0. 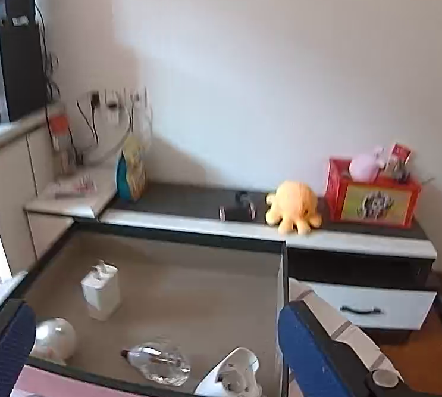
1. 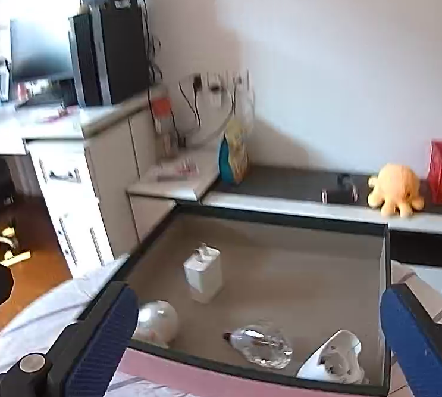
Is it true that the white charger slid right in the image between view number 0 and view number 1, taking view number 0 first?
yes

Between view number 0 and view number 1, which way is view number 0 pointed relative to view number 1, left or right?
right

